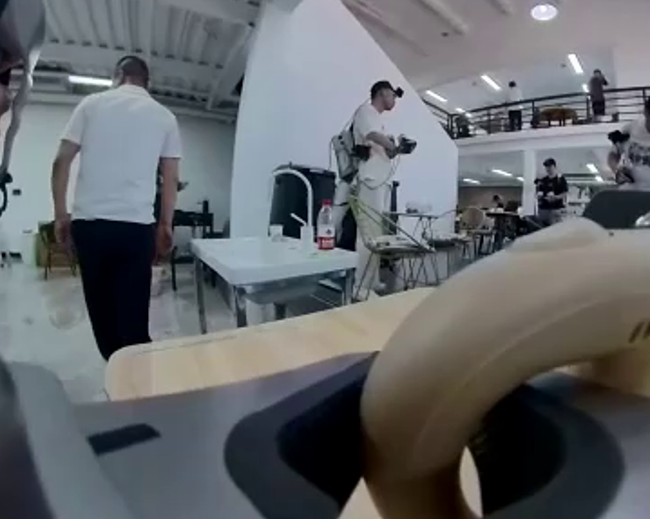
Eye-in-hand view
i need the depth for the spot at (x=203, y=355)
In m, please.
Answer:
around 0.482 metres
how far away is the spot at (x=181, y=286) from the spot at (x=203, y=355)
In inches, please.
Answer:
around 131.5 inches
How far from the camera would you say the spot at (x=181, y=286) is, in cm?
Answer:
around 344.3 centimetres
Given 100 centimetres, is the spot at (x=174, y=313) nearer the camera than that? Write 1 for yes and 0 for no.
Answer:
0
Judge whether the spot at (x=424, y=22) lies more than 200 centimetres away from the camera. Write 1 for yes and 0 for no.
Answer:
1
